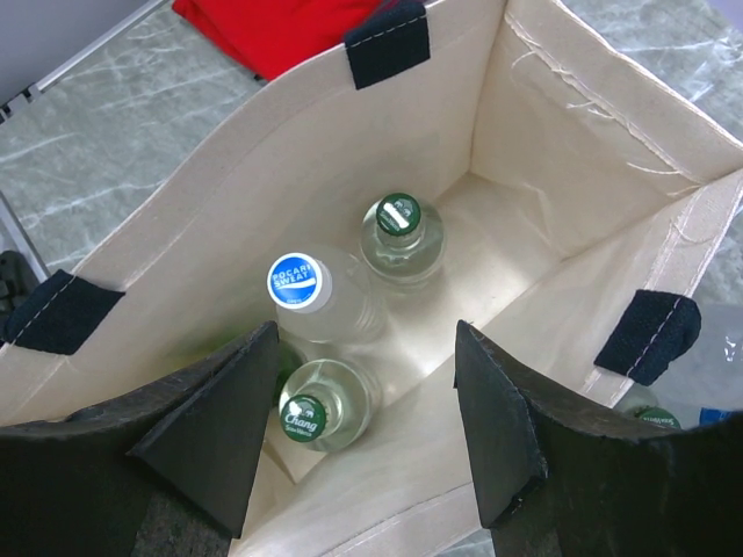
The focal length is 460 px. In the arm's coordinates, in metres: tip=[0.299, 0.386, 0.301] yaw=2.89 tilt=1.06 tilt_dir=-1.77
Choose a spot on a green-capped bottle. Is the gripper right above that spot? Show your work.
Green-capped bottle: pixel (329, 400)
Spot straight below the gripper: (405, 349)
Error right in the picture ~ -0.039 m
Error up in the picture ~ -0.034 m
Picture right, in the arm's axes = (cos(yaw), sin(yaw)) = (cos(2.89), sin(2.89)) = (-0.969, 0.249)
Picture up, in the arm's axes = (-sin(yaw), cos(yaw)) = (-0.249, -0.969)
Move = error right * picture right + error up * picture up = -0.039 * (-0.969, 0.249) + (-0.034) * (-0.249, -0.969) = (0.046, 0.023) m
Target = tip + move = (0.299, 0.386) + (0.046, 0.023) = (0.345, 0.409) m
Length of the move = sqrt(0.046**2 + 0.023**2) = 0.051 m
Lined up (within 0.02 m)? 0.051 >= 0.02, so no
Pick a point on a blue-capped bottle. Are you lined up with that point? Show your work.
Blue-capped bottle: pixel (323, 296)
Spot straight below the gripper: (405, 349)
Error right in the picture ~ -0.033 m
Error up in the picture ~ 0.023 m
Picture right, in the arm's axes = (cos(yaw), sin(yaw)) = (cos(2.89), sin(2.89)) = (-0.969, 0.249)
Picture up, in the arm's axes = (-sin(yaw), cos(yaw)) = (-0.249, -0.969)
Move = error right * picture right + error up * picture up = -0.033 * (-0.969, 0.249) + 0.023 * (-0.249, -0.969) = (0.026, -0.031) m
Target = tip + move = (0.299, 0.386) + (0.026, -0.031) = (0.325, 0.355) m
Length of the move = sqrt(0.026**2 + (-0.031)**2) = 0.040 m
Lined up (within 0.02 m)? 0.040 >= 0.02, so no
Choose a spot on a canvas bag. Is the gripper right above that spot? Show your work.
Canvas bag: pixel (584, 188)
Spot straight below the gripper: (405, 349)
Error right in the picture ~ 0.121 m
Error up in the picture ~ 0.096 m
Picture right, in the arm's axes = (cos(yaw), sin(yaw)) = (cos(2.89), sin(2.89)) = (-0.969, 0.249)
Picture up, in the arm's axes = (-sin(yaw), cos(yaw)) = (-0.249, -0.969)
Move = error right * picture right + error up * picture up = 0.121 * (-0.969, 0.249) + 0.096 * (-0.249, -0.969) = (-0.141, -0.063) m
Target = tip + move = (0.299, 0.386) + (-0.141, -0.063) = (0.158, 0.323) m
Length of the move = sqrt((-0.141)**2 + (-0.063)**2) = 0.154 m
Lined up (within 0.02 m)? 0.154 >= 0.02, so no
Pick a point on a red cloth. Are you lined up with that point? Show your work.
Red cloth: pixel (269, 35)
Spot straight below the gripper: (405, 349)
Error right in the picture ~ -0.127 m
Error up in the picture ~ 0.303 m
Picture right, in the arm's axes = (cos(yaw), sin(yaw)) = (cos(2.89), sin(2.89)) = (-0.969, 0.249)
Picture up, in the arm's axes = (-sin(yaw), cos(yaw)) = (-0.249, -0.969)
Move = error right * picture right + error up * picture up = -0.127 * (-0.969, 0.249) + 0.303 * (-0.249, -0.969) = (0.048, -0.325) m
Target = tip + move = (0.299, 0.386) + (0.048, -0.325) = (0.347, 0.061) m
Length of the move = sqrt(0.048**2 + (-0.325)**2) = 0.329 m
Lined up (within 0.02 m)? 0.329 >= 0.02, so no
